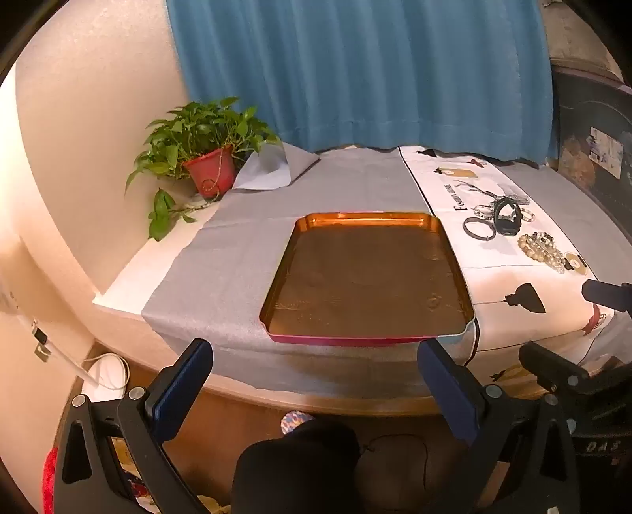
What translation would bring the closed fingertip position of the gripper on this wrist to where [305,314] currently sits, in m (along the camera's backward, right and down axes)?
(-0.171, -0.010, 0.023)

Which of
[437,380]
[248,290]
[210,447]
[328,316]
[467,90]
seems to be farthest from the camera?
[210,447]

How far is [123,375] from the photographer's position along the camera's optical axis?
788 millimetres

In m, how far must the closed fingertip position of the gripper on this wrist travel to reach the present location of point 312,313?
0.171

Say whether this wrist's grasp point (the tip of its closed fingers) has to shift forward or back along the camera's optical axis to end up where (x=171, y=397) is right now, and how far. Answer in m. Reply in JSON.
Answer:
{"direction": "back", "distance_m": 0.065}

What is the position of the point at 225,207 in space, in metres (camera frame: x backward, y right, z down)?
(-0.595, -0.234, -0.161)

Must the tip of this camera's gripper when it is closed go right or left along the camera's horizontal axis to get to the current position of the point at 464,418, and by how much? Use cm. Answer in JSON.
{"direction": "right", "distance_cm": 5.0}

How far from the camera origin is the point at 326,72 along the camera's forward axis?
0.570 metres

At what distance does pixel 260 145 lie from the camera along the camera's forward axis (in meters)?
0.568

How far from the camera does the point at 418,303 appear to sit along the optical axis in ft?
0.905

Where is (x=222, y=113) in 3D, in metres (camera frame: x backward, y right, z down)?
(-0.508, -0.240, -0.404)

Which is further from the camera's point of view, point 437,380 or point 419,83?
point 419,83

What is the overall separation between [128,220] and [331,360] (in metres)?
0.603

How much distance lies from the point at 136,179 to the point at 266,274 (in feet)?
1.632

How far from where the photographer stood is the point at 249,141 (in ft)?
1.839

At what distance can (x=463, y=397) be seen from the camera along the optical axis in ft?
0.202

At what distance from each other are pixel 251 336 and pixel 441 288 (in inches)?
9.92

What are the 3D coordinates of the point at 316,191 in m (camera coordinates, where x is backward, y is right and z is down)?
(-0.562, 0.005, -0.186)

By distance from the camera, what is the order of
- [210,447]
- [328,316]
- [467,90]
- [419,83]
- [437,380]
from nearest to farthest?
[437,380]
[328,316]
[467,90]
[419,83]
[210,447]

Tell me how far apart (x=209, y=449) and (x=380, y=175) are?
1002mm

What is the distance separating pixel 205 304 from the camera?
0.341m

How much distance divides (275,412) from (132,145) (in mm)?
907

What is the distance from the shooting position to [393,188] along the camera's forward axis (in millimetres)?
519

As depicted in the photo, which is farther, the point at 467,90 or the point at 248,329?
the point at 467,90

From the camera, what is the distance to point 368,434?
58.1cm

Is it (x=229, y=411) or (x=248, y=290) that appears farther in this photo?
(x=229, y=411)

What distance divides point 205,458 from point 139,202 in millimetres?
826
